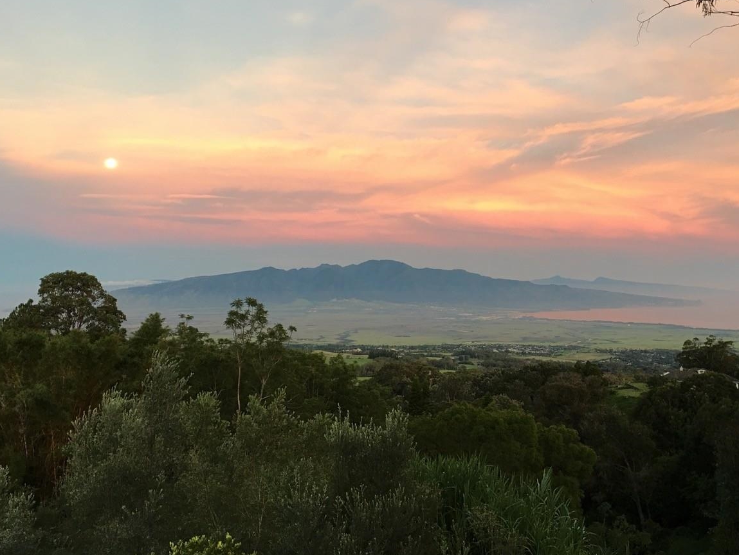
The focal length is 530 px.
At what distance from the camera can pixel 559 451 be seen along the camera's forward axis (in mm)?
36492

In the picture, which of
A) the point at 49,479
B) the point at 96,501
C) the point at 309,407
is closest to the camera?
the point at 96,501

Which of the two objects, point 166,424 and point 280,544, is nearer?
point 280,544

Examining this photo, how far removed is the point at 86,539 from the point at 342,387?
39.1m

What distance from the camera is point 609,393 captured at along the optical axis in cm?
7150

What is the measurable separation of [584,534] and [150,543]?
34.8 feet

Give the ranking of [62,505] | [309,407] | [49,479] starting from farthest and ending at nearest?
[309,407] → [49,479] → [62,505]

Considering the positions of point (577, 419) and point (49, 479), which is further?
point (577, 419)

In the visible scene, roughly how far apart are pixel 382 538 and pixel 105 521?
6.96m

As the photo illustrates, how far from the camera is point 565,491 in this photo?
104ft

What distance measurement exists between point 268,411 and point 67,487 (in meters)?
5.44

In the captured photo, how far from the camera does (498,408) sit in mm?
45613

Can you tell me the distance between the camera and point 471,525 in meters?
12.0

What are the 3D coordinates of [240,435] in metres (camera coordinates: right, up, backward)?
(-3.53, -4.34, -14.72)

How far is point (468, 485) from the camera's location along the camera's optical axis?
13303 mm

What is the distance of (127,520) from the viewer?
41.9 ft

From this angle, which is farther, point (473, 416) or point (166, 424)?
point (473, 416)

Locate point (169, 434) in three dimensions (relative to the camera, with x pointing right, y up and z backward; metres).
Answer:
(-5.25, -4.13, -14.18)

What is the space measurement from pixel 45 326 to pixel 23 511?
3056cm

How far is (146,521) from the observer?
41.3 ft

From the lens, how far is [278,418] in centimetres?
1504

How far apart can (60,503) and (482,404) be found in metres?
43.1

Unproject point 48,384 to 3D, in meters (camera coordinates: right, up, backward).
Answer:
(-16.38, -5.45, -27.70)
